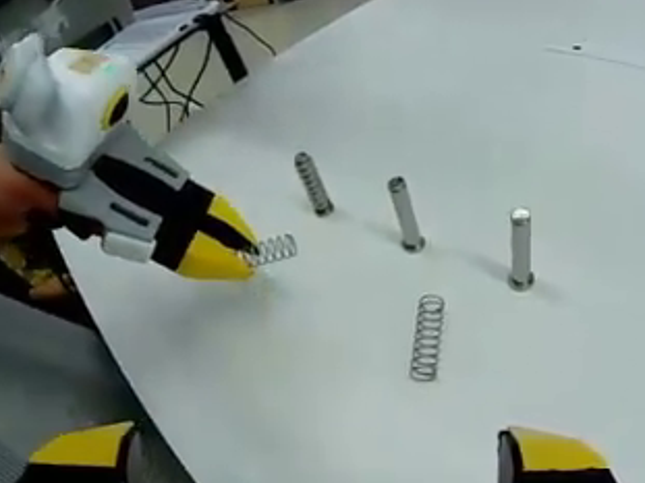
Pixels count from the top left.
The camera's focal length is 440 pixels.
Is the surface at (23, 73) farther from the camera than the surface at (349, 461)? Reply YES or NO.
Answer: NO
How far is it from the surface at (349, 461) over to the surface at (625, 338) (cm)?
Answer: Roughly 17.1 cm
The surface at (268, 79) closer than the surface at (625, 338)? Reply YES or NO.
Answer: NO
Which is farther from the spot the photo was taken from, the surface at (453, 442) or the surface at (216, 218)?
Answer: The surface at (216, 218)
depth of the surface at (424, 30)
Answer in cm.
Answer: Roughly 61.1 cm
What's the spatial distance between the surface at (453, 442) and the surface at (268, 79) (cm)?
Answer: Roughly 60.2 cm
